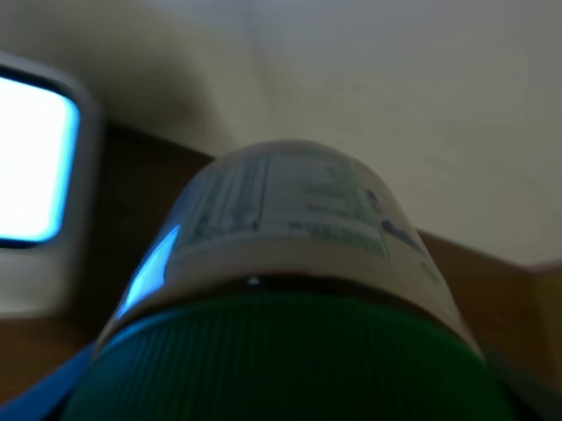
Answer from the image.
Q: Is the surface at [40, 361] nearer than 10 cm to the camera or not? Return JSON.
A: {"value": false}
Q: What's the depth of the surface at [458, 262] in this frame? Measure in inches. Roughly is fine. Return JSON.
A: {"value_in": 22}
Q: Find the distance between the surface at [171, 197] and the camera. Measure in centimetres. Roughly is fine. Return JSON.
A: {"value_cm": 31}
